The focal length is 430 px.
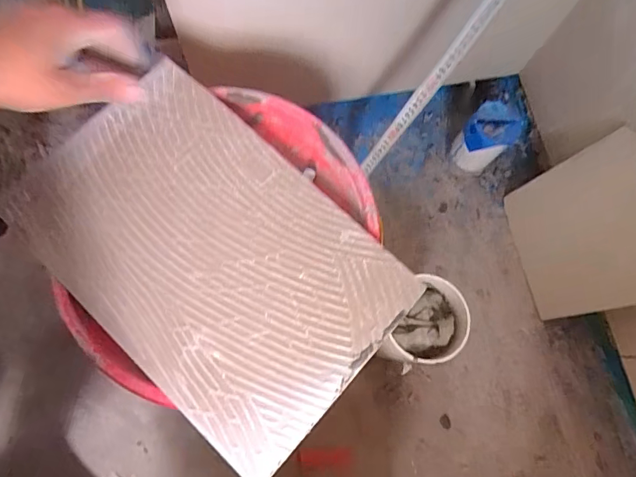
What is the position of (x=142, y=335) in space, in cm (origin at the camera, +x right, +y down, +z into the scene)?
(-15.2, 8.4, 36.1)

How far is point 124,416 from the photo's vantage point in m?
0.665

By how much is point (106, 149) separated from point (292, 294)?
22.4 centimetres

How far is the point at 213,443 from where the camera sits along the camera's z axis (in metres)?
0.349

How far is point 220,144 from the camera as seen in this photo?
0.406m

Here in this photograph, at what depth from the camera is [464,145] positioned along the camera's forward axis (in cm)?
75.5

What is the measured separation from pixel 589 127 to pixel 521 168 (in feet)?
0.469

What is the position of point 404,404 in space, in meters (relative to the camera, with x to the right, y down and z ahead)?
(0.139, 0.268, 0.703)

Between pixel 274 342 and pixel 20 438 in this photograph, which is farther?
pixel 20 438

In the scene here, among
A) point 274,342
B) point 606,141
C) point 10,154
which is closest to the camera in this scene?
point 274,342

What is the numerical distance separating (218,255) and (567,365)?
0.631 m

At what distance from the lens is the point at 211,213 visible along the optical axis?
0.391 meters

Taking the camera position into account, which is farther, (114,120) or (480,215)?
(480,215)

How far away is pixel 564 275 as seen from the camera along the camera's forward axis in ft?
2.337

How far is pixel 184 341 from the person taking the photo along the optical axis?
1.186 ft

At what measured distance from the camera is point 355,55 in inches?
29.62

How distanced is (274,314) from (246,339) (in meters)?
0.032

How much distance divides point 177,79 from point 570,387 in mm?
745

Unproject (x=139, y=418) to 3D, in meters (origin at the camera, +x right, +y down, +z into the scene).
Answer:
(-0.286, 0.286, 0.667)

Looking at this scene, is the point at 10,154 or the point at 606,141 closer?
the point at 606,141

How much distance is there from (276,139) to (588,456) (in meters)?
0.701

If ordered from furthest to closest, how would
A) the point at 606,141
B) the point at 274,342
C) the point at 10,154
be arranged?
the point at 10,154 → the point at 606,141 → the point at 274,342

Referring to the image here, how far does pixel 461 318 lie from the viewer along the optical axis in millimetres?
564
